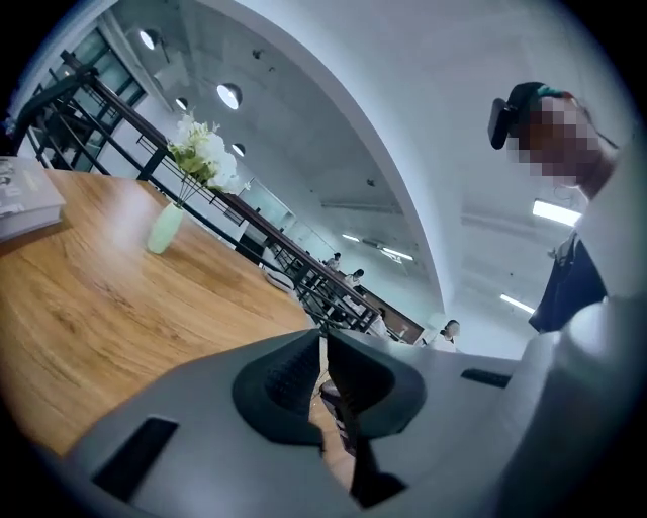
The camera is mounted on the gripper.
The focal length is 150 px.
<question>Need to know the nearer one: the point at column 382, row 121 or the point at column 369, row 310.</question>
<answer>The point at column 382, row 121</answer>
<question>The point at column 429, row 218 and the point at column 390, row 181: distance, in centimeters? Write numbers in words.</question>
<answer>Seventy-eight centimetres</answer>
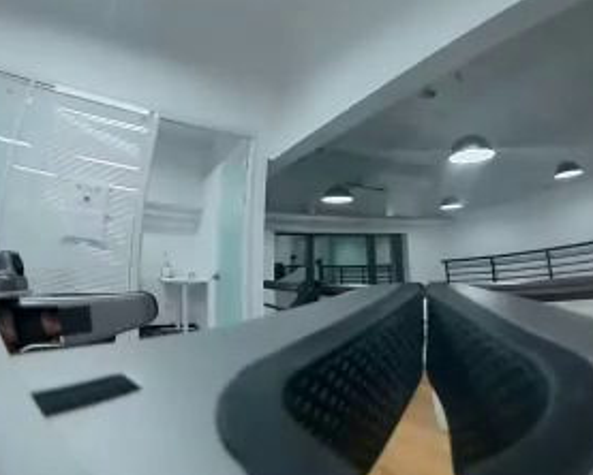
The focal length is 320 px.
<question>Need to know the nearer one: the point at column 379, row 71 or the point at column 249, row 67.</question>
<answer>The point at column 379, row 71</answer>
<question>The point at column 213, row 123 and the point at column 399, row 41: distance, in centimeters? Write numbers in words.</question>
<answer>Two hundred seven centimetres</answer>
